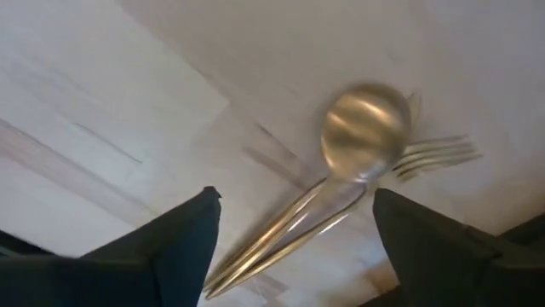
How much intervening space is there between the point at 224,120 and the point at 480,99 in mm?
134

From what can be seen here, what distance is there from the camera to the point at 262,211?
0.608ft

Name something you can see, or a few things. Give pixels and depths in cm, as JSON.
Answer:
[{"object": "gold fork", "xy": [434, 155], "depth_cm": 15.9}, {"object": "gold metal spoon", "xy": [362, 141], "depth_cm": 14.6}]

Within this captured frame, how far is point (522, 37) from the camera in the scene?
12.5cm

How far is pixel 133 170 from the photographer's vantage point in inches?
6.67

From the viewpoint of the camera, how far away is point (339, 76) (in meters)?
0.14

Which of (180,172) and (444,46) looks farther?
(180,172)

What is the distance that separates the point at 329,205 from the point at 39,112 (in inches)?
6.90

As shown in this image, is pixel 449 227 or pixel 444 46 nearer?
pixel 449 227

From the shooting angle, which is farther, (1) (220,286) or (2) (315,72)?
(1) (220,286)

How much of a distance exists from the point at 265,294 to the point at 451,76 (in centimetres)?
21.2

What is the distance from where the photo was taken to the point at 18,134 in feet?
0.51

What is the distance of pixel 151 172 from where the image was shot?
0.17m

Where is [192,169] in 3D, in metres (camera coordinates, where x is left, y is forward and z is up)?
(0.049, 0.168, -0.010)

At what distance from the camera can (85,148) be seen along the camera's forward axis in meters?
0.16

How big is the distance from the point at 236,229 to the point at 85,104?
12.0 centimetres

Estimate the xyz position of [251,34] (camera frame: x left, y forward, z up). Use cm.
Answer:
(0.9, 12.6, 5.5)
